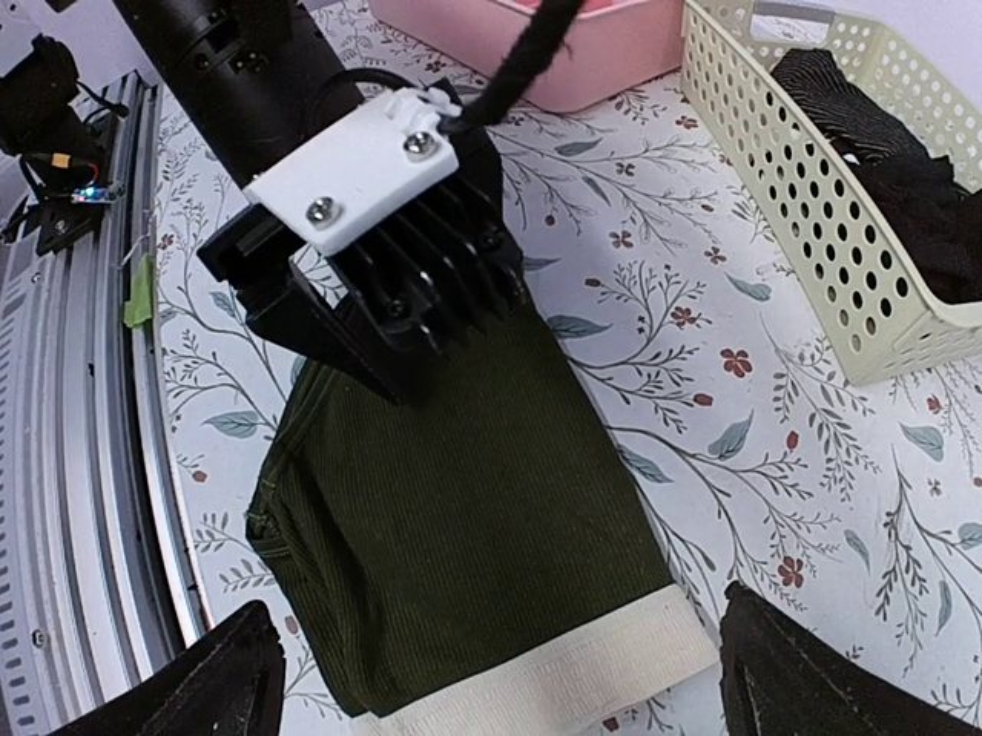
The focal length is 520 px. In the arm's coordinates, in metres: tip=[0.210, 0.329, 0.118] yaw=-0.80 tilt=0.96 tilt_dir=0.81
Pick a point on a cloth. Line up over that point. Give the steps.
Cloth: at (458, 548)
Spot straight below the gripper: (513, 633)
Error right in the image ~ -0.021 m
Error up in the image ~ 0.034 m
Image right, in the arm's axes = (cos(yaw), sin(yaw)) = (cos(-0.80), sin(-0.80)) = (0.697, -0.717)
Image up, in the arm's axes = (-sin(yaw), cos(yaw)) = (0.717, 0.697)
Move = error right * image right + error up * image up = -0.021 * (0.697, -0.717) + 0.034 * (0.717, 0.697) = (0.010, 0.039) m
New position = tip + move = (0.210, 0.329) + (0.010, 0.039) = (0.220, 0.368) m
Distance to move = sqrt(0.010**2 + 0.039**2) = 0.040 m
Lined up already (within 0.02 m)? 0.040 >= 0.02, so no
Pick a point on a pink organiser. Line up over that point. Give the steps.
Pink organiser: at (625, 42)
Spot straight below the gripper: (513, 633)
Error right in the image ~ 0.089 m
Error up in the image ~ 0.336 m
Image right, in the arm's axes = (cos(yaw), sin(yaw)) = (cos(-0.80), sin(-0.80)) = (0.697, -0.717)
Image up, in the arm's axes = (-sin(yaw), cos(yaw)) = (0.717, 0.697)
Move = error right * image right + error up * image up = 0.089 * (0.697, -0.717) + 0.336 * (0.717, 0.697) = (0.303, 0.170) m
New position = tip + move = (0.210, 0.329) + (0.303, 0.170) = (0.513, 0.499) m
Distance to move = sqrt(0.303**2 + 0.170**2) = 0.347 m
Lined up already (within 0.02 m)? 0.347 >= 0.02, so no
